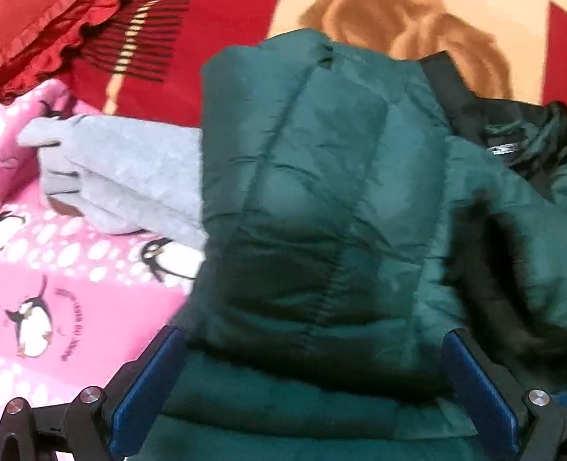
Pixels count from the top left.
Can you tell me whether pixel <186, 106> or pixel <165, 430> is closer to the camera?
pixel <165, 430>
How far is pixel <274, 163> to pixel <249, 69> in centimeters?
6.6
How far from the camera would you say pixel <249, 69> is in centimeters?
16.5
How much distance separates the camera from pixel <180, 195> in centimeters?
19.0
